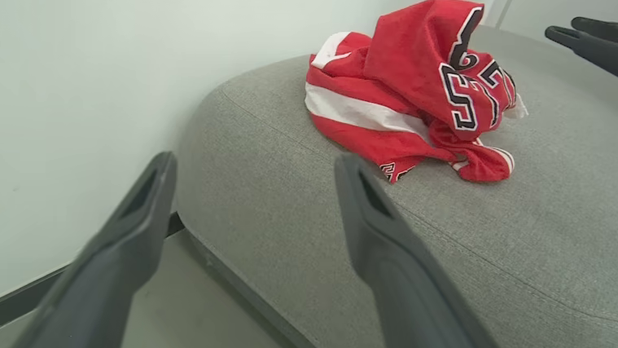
**Question:** which one closer to camera, point 366,252 or point 212,19?
A: point 366,252 B: point 212,19
**Answer:** A

**Question:** I want to know how far point 79,112 is from the camera.
A: 1.34 m B: 0.77 m C: 0.44 m D: 2.33 m
**Answer:** C

**Question:** Find the distance between point 427,220 and the camera.
A: 0.39 m B: 0.99 m C: 1.57 m D: 0.62 m
**Answer:** A

**Question:** Which is closer to where the photo was taken from, point 290,178 or point 433,38?
A: point 290,178 B: point 433,38
**Answer:** B

